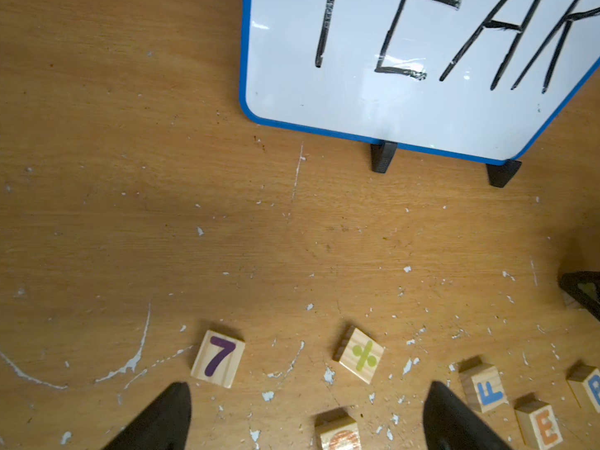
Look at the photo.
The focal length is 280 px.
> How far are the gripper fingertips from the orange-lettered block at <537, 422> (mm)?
290
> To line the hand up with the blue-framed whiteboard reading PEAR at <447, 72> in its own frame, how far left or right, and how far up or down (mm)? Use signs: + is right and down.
[125, -99]
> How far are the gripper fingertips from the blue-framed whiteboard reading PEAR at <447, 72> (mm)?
258
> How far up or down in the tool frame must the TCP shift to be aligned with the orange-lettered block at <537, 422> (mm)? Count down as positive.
167
